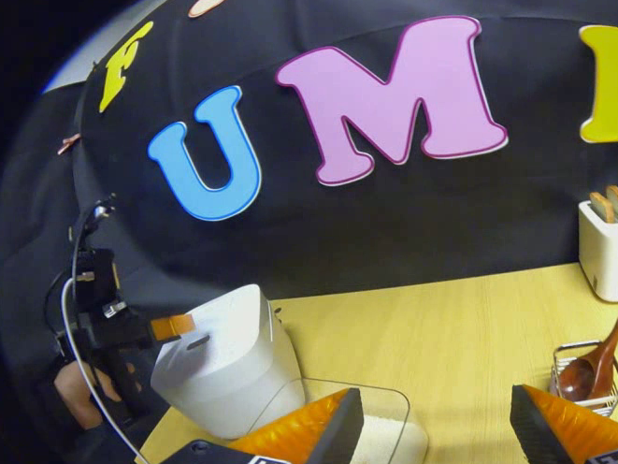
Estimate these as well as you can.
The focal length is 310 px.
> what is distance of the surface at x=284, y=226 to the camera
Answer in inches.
~27.3 inches.
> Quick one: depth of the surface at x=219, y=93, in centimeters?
~55.0 centimeters.
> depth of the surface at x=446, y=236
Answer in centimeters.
~58.3 centimeters.
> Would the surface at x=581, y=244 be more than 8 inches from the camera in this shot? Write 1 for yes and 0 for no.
1
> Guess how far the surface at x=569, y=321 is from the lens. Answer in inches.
~13.8 inches.
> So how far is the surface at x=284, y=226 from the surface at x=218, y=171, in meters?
~0.213 meters.
